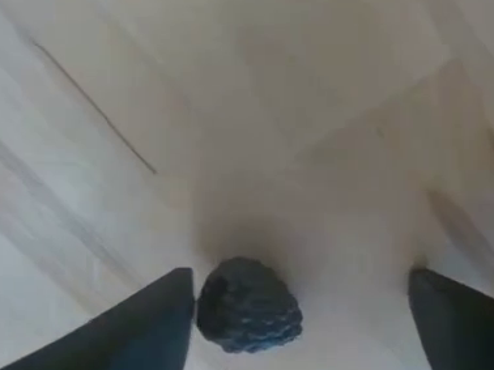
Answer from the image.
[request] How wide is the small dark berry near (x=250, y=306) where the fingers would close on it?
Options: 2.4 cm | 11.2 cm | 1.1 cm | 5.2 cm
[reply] 2.4 cm
